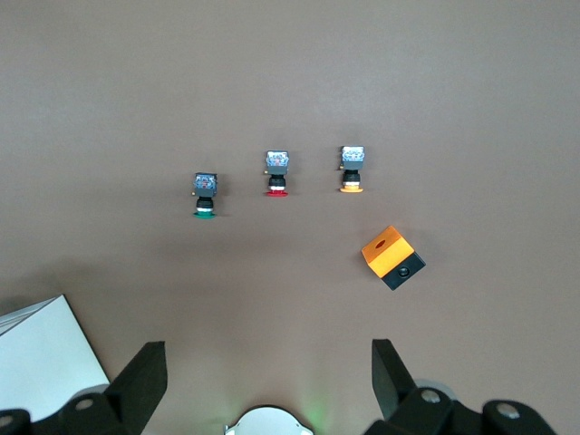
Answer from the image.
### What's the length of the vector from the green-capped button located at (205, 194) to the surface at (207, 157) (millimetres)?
68 millimetres.

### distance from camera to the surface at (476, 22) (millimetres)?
545 millimetres.

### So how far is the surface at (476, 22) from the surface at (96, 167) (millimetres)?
682 millimetres.

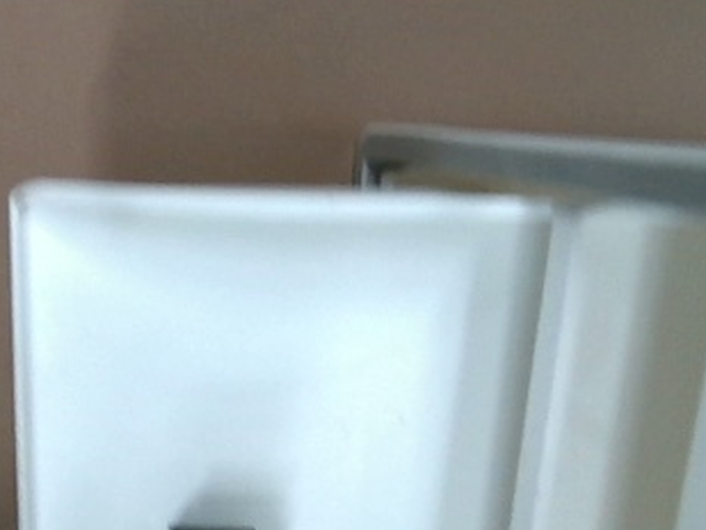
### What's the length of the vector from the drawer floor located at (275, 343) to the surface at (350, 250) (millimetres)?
40 millimetres.

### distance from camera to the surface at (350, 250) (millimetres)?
300 millimetres.

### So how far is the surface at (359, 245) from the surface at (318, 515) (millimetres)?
99 millimetres.

